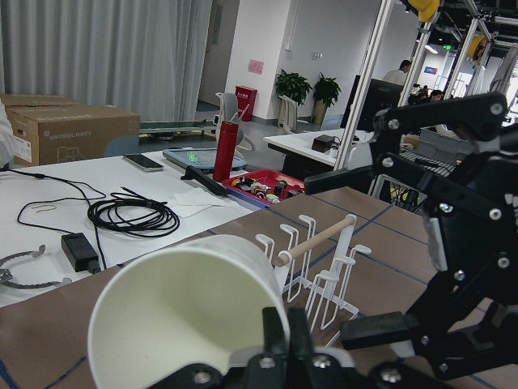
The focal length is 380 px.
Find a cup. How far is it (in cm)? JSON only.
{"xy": [184, 305], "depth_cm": 21.0}
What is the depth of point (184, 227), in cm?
102.1
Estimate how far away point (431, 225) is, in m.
0.196
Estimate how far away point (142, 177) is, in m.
1.283
